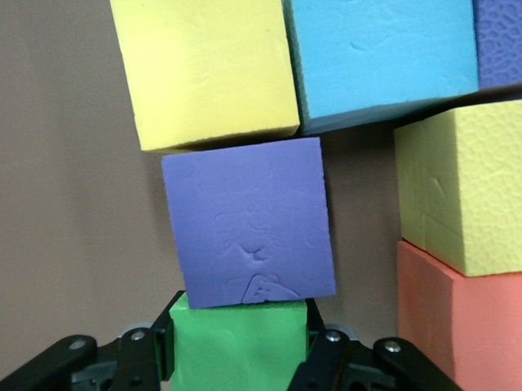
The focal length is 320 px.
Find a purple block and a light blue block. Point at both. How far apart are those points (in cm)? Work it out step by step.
Purple block: pixel (247, 205), depth ≈ 11.9 cm
Light blue block: pixel (376, 60), depth ≈ 11.2 cm
Difference across the image ≈ 6.9 cm
Depth difference = 11.9 - 11.2 = 0.7 cm
Total distance = sqrt(difference across the image^2 + depth difference^2) = sqrt(6.9^2 + 0.7^2) = 6.9 cm
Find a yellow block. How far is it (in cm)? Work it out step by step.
Pixel: (207, 61)
Opposite edges: (127, 77), (288, 56)
Size in the image = sqrt((288 - 127)^2 + (77 - 56)^2) = 162 px
Physical size ≈ 5.8 cm
Distance from the camera = focal length * physical size / size in the image = 320 * 5.8 / 162 = 11.5 cm
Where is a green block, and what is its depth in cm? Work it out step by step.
Pixel: (249, 346)
Opposite edges: (174, 342), (307, 342)
Size in the image = 307 - 174 = 133 px
Physical size ≈ 5.2 cm
Distance from the camera = focal length * physical size / size in the image = 320 * 5.2 / 133 = 12.5 cm
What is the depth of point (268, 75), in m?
0.111
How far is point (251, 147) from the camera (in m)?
0.116
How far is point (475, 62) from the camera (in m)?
0.111
